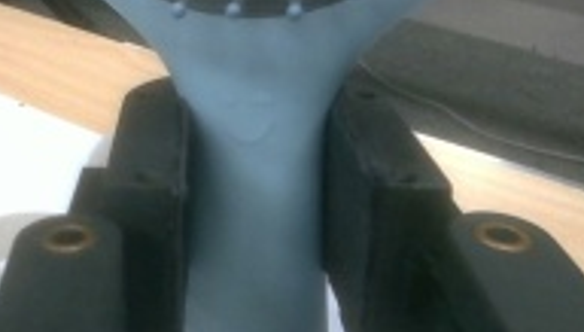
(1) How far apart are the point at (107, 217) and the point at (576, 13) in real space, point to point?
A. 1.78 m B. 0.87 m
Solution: A.
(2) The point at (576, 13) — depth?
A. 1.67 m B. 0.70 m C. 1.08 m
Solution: A.
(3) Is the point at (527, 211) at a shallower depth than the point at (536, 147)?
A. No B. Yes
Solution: B.
